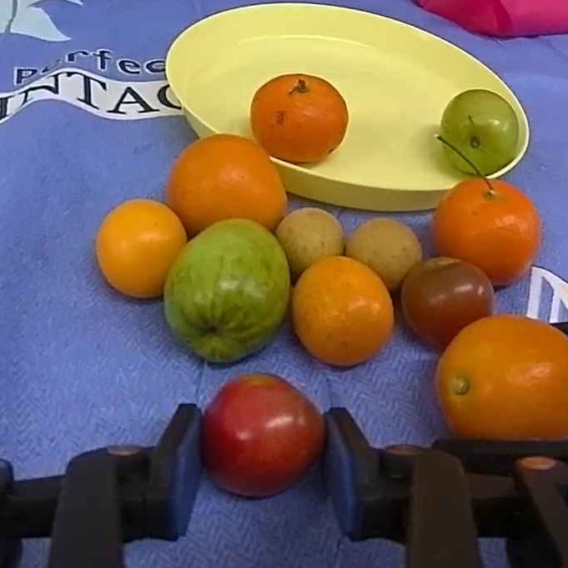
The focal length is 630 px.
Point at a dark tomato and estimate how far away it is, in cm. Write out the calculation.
Location: (447, 300)
Edge pixels: (405, 325), (480, 270)
Size in pixels = √((480 - 405)² + (325 - 270)²) = 93 px
True size ≈ 3.1 cm
Distance = focal length × true size / size in pixels = 630 × 3.1 / 93 = 21.0 cm
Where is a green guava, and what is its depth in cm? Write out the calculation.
Location: (228, 289)
Edge pixels: (179, 341), (278, 242)
Size in pixels = √((278 - 179)² + (341 - 242)²) = 140 px
True size ≈ 4.4 cm
Distance = focal length × true size / size in pixels = 630 × 4.4 / 140 = 19.8 cm
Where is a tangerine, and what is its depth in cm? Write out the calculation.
Location: (298, 118)
Edge pixels: (250, 107), (345, 130)
Size in pixels = √((345 - 250)² + (130 - 107)²) = 98 px
True size ≈ 4.3 cm
Distance = focal length × true size / size in pixels = 630 × 4.3 / 98 = 27.6 cm
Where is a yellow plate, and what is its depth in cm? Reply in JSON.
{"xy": [372, 52], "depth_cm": 37.8}
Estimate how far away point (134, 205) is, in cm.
21.3
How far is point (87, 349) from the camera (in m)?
0.201
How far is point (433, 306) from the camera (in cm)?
19.5
